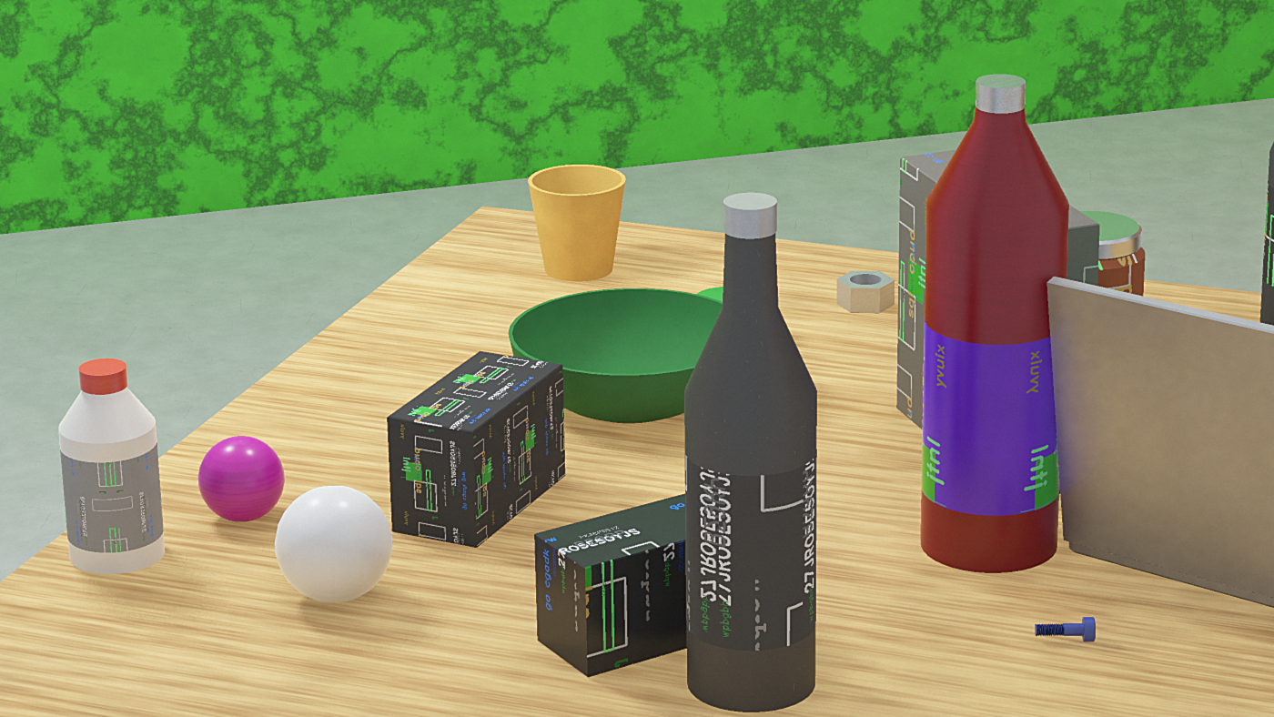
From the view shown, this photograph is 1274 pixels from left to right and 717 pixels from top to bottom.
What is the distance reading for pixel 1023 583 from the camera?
2.10 m

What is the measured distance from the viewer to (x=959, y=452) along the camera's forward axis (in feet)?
6.87

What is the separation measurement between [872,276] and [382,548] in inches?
24.99

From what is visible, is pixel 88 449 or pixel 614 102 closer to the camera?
pixel 88 449

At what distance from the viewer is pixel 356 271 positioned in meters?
5.00

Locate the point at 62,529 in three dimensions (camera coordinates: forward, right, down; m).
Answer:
(4.149, -0.713, 0.212)

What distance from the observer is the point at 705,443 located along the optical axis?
189.6cm

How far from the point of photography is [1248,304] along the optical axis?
8.396 feet

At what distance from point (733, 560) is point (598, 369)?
0.54 meters

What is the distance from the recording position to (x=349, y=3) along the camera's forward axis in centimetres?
521.7

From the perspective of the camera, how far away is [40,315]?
4.85 meters

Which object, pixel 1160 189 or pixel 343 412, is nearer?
pixel 343 412

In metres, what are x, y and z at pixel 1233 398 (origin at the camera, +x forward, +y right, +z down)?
(2.007, 0.358, 0.024)

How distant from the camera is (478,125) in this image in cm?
534.9

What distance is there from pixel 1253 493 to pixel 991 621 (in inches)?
6.97

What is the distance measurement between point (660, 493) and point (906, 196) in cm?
27.2

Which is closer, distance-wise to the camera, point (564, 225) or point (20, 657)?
point (20, 657)
